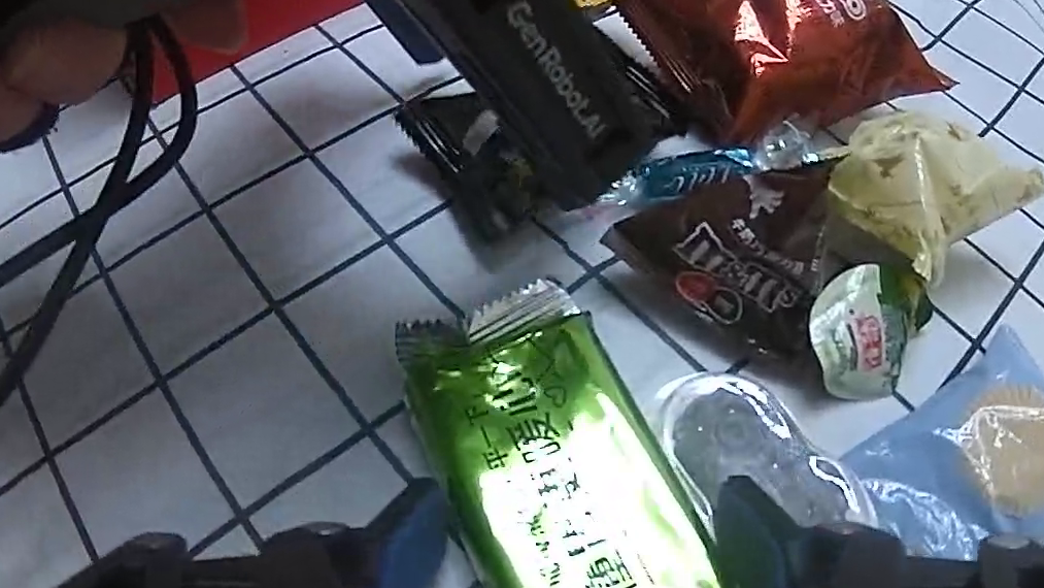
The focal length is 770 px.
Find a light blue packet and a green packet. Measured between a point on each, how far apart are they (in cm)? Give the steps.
Light blue packet: pixel (994, 454), depth: about 17.7 cm
Green packet: pixel (570, 505), depth: about 14.5 cm
Difference across the image: about 10.9 cm
Depth difference = 17.7 - 14.5 = 3.2 cm
Total distance = sqrt(difference across the image^2 + depth difference^2) = sqrt(10.9^2 + 3.2^2) = 11.4 cm
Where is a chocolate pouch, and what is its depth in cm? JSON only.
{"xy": [765, 44], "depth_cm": 22.5}
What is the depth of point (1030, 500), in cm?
17.1
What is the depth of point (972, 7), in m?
0.335
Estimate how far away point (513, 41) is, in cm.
11.8
